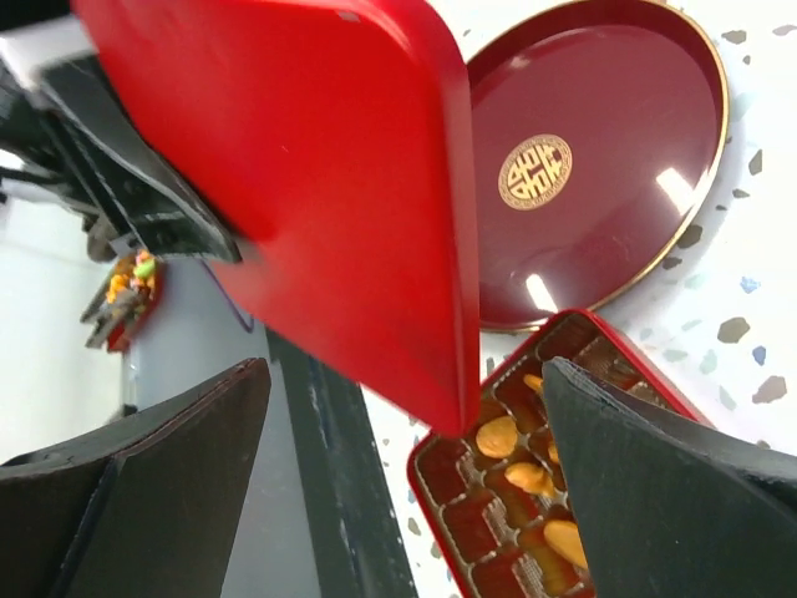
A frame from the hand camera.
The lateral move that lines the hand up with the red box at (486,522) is 60 mm right.
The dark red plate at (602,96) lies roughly 360 mm from the fingertips.
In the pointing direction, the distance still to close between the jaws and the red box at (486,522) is 29 mm.
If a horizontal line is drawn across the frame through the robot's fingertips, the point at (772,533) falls below it.
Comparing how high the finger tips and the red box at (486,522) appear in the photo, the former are higher.
